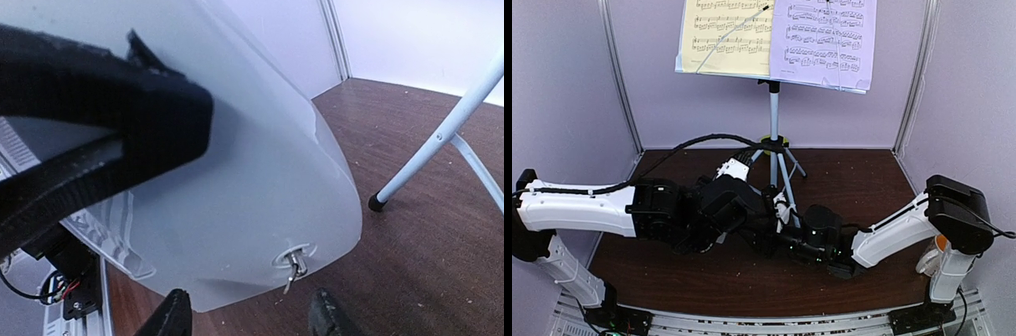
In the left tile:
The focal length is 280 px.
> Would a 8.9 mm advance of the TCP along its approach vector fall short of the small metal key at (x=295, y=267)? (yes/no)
yes
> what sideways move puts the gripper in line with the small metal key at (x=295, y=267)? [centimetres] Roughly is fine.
2 cm to the right
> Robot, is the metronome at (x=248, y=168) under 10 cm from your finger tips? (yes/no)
yes
